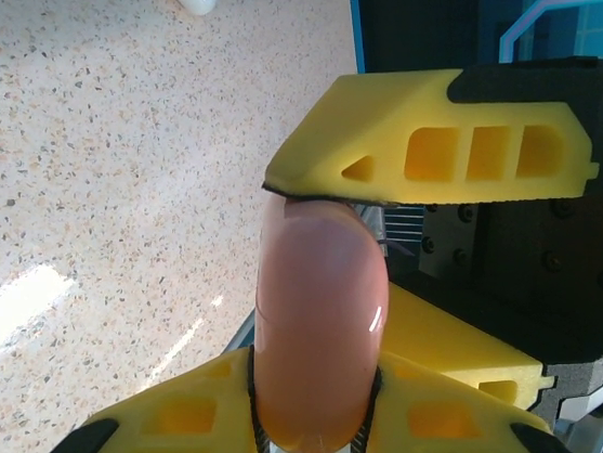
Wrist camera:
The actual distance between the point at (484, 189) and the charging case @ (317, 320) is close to 1.8 in.
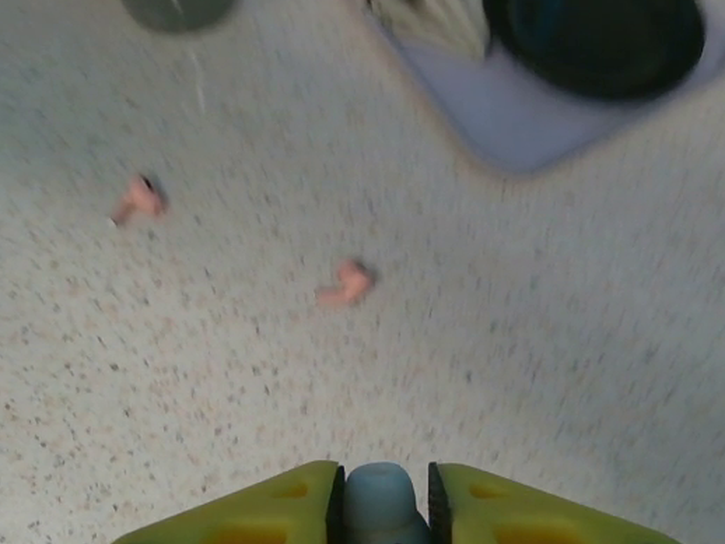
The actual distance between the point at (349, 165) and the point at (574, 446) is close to 7.9 in.
